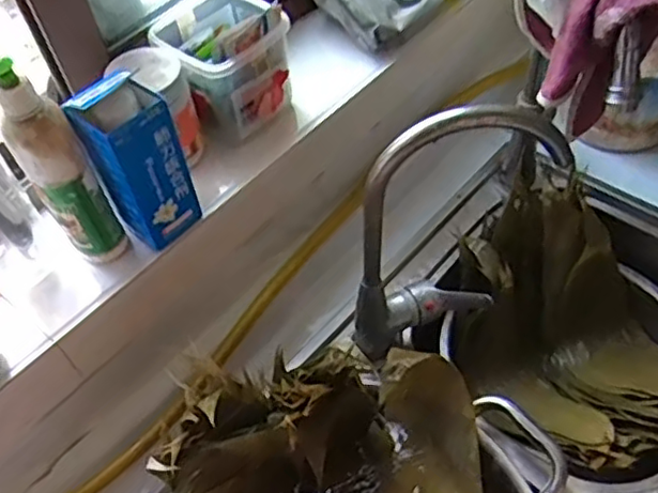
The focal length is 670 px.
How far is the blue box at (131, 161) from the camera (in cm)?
54.1
